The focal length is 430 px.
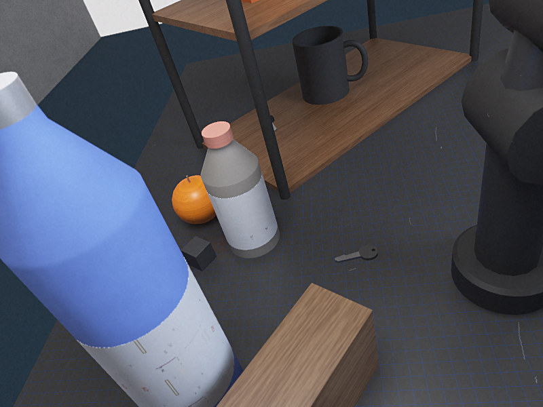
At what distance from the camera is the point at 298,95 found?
777mm

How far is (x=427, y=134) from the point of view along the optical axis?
0.620 meters

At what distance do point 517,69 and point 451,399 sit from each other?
0.255 metres

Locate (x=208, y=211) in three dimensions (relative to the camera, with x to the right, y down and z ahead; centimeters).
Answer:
(-8.0, 1.1, 55.2)

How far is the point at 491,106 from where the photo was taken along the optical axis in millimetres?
295

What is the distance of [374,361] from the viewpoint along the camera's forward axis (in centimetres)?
36.9

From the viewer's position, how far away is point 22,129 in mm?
206

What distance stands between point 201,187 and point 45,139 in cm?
33.6

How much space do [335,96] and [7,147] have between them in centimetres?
59.1

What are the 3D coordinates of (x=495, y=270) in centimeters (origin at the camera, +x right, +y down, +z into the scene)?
(19.9, 6.0, 38.4)

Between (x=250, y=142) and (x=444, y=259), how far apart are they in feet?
1.178

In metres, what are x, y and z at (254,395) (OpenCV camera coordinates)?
(-0.012, 0.133, 0.300)

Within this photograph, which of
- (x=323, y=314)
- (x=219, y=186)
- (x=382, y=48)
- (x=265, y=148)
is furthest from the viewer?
(x=382, y=48)

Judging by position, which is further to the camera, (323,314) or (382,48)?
(382,48)

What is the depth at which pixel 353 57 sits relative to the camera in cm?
84.8

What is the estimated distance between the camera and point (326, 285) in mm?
460

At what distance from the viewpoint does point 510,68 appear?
0.281m

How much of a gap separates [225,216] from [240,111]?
0.375m

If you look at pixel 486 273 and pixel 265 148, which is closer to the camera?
pixel 486 273

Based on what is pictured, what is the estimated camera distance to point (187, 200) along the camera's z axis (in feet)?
1.780

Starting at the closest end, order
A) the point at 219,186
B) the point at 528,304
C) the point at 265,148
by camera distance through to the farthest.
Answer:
the point at 528,304 < the point at 219,186 < the point at 265,148

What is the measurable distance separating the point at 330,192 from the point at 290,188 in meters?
0.055

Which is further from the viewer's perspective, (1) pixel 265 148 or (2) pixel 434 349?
(1) pixel 265 148
